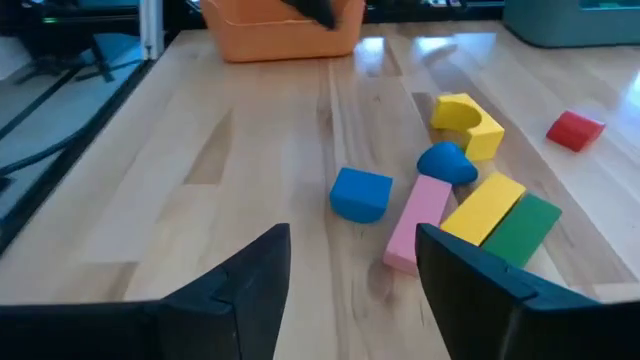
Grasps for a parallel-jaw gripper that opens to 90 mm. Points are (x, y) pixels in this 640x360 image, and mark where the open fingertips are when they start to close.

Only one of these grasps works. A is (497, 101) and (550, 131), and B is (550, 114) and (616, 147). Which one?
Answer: B

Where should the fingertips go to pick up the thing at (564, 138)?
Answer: [[539, 122], [610, 147]]

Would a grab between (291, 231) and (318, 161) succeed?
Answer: No

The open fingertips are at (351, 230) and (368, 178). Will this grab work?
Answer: Yes

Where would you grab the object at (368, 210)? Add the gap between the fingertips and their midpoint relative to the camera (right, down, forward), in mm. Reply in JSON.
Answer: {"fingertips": [[317, 197], [406, 210]], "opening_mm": 64, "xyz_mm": [25, 17, 234]}

